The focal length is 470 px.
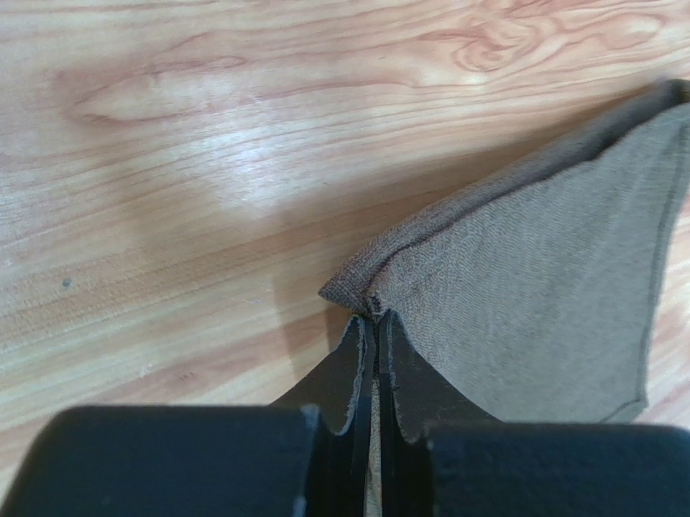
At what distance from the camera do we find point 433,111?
0.18 metres

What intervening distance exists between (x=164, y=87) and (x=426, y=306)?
0.424 ft

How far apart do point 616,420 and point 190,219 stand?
1.111ft

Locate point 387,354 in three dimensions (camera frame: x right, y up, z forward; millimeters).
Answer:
(10, -21, 103)

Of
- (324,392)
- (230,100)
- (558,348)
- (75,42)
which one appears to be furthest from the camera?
(558,348)

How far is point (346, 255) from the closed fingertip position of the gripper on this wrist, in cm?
4.0

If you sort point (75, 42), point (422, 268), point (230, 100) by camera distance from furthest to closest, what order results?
point (422, 268) > point (230, 100) > point (75, 42)

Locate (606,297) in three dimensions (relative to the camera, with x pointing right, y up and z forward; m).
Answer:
(0.157, -0.024, 0.269)

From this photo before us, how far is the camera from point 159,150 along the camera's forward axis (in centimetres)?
14.0

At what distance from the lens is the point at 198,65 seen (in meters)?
0.14

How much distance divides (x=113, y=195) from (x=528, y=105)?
0.542 feet

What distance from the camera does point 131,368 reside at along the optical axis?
15.7 centimetres

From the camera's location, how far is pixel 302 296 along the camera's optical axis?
178mm

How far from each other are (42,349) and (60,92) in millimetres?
73

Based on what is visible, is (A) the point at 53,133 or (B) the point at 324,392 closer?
(B) the point at 324,392

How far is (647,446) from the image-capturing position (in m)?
0.03

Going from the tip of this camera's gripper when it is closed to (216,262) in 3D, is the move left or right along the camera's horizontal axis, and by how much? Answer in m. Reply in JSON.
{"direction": "left", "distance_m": 0.053}

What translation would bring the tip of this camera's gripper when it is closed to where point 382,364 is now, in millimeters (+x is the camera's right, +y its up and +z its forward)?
(-3, -2, -50)

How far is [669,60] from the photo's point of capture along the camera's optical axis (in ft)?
0.76

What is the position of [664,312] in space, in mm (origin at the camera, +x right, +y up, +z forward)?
(231, -39, 318)

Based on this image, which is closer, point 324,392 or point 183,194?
point 324,392

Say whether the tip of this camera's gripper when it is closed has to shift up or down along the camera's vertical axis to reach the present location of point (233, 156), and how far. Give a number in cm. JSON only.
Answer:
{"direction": "up", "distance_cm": 5.2}

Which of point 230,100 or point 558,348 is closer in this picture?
point 230,100

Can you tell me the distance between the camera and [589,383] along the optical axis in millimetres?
298

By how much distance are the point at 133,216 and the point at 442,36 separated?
0.403 feet

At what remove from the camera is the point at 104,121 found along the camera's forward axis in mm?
132

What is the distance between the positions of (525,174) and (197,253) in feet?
0.46
